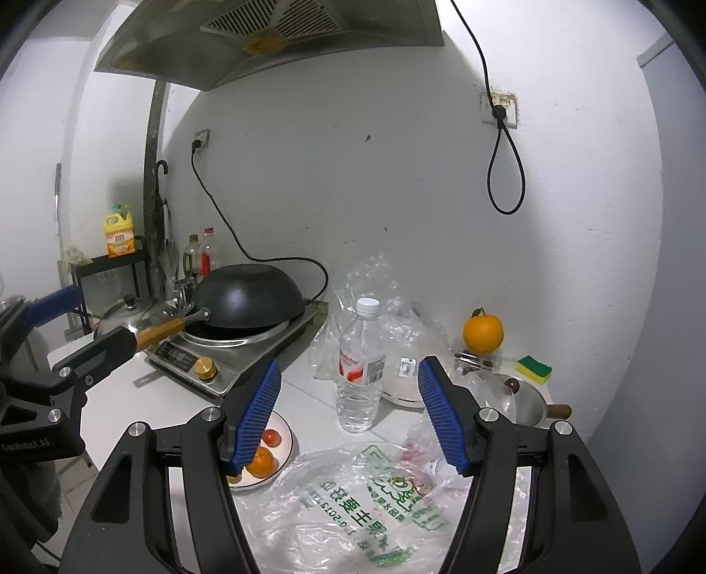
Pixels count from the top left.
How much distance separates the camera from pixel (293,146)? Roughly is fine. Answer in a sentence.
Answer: It's roughly 70 centimeters from the lens.
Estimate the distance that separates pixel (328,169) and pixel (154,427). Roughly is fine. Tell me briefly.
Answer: 72 centimeters
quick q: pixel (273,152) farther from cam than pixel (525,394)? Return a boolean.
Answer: true
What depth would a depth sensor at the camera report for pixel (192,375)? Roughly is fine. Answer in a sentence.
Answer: The camera is 42 centimeters from pixel (192,375).
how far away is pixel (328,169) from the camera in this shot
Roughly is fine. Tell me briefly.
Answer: 68 centimeters from the camera.
